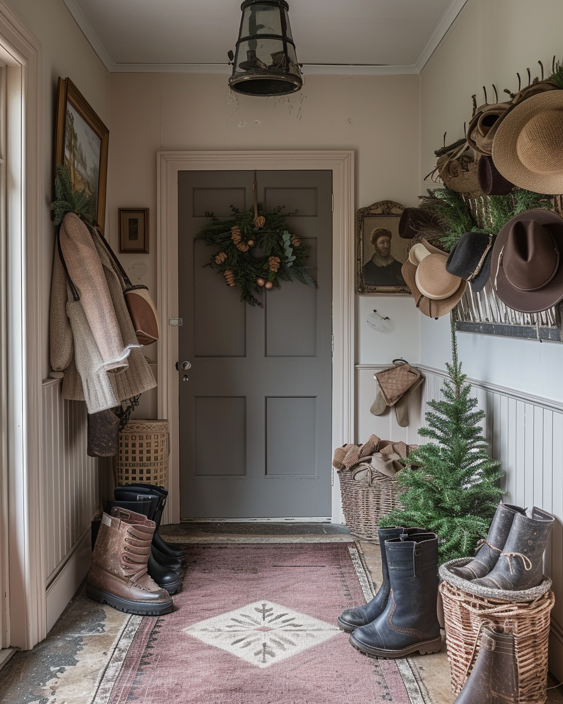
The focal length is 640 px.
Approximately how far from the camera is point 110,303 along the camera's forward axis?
2623 millimetres

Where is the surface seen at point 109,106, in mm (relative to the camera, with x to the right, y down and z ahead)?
(-997, -1421, 3701)

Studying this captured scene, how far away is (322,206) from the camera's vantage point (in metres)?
3.74

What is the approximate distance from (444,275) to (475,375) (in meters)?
0.47

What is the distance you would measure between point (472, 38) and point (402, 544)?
2150 millimetres

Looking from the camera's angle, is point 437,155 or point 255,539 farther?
point 255,539

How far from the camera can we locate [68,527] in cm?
282

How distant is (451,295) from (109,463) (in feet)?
6.92

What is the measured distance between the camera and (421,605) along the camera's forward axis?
222cm

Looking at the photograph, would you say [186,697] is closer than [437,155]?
Yes

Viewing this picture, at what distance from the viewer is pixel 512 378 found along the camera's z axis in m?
2.39

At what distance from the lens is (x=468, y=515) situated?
2314 mm

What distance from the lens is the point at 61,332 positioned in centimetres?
257

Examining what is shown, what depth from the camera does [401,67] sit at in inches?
145

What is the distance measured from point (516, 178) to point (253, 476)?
2449 millimetres

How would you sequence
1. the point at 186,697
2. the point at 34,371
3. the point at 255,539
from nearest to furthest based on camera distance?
the point at 186,697 → the point at 34,371 → the point at 255,539

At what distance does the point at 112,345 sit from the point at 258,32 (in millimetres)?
1407

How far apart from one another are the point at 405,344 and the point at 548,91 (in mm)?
2094

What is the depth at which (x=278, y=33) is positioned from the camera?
2.63m

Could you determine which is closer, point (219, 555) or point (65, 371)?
point (65, 371)

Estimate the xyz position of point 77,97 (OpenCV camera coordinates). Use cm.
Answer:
(-90, -112, 281)

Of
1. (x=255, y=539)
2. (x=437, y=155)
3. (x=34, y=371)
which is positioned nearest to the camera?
(x=34, y=371)

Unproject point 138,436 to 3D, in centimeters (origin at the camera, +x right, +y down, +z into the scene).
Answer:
(-78, 46, 347)
